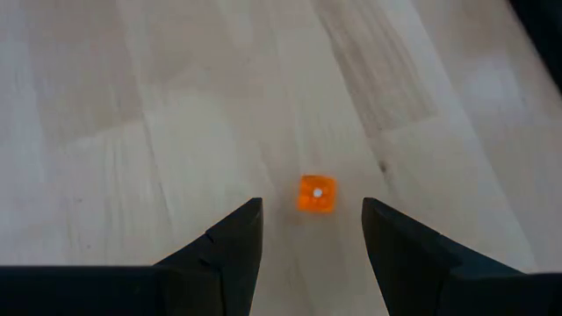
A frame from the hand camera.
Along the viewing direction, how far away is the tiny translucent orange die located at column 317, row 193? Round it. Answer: Roughly 14 centimetres.
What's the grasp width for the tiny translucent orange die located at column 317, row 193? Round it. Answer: Roughly 2 centimetres.
